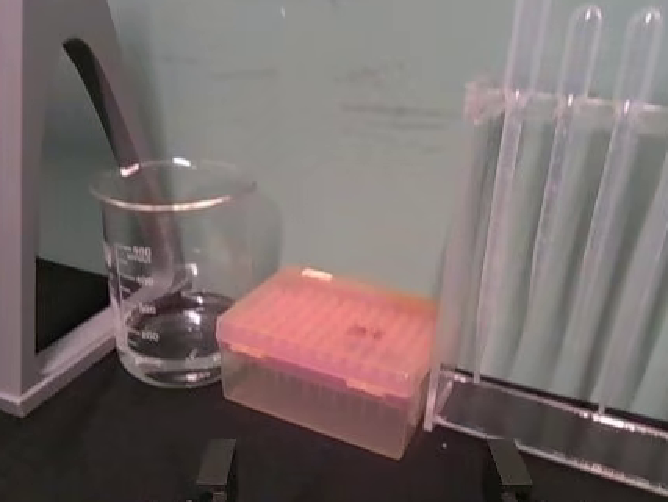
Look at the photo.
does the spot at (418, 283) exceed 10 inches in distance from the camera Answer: Yes.
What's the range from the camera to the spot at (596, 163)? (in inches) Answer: 12.5 inches.
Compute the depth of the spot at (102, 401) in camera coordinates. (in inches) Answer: 13.9 inches.
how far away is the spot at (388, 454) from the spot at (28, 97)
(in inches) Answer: 10.2 inches.
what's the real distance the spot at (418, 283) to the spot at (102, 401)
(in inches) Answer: 8.0 inches.
